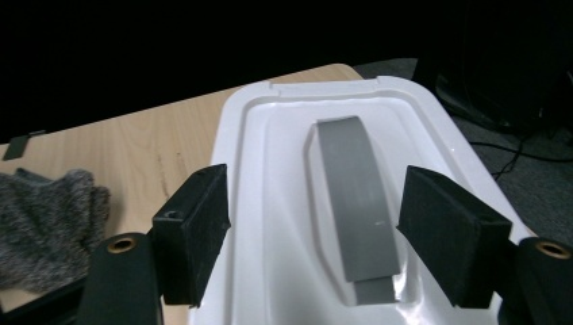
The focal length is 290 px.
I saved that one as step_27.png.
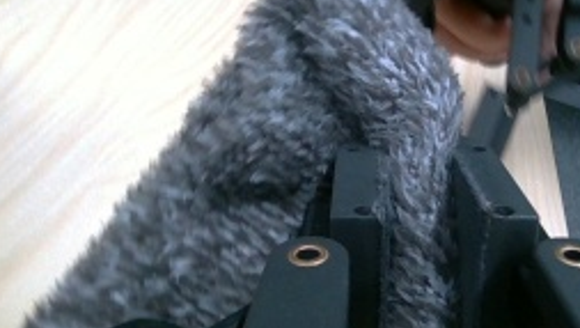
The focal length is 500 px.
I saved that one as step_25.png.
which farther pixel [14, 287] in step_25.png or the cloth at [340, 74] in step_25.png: pixel [14, 287] in step_25.png
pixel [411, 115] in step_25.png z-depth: 0.09 m
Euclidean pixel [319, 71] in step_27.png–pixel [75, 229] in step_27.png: 0.42 m
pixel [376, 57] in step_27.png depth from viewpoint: 1.47 m
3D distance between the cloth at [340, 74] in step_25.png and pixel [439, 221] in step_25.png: 0.03 m
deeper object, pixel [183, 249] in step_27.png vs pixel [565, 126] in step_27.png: pixel [565, 126] in step_27.png
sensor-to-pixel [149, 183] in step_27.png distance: 0.35 m
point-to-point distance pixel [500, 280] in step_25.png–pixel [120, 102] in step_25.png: 0.29 m
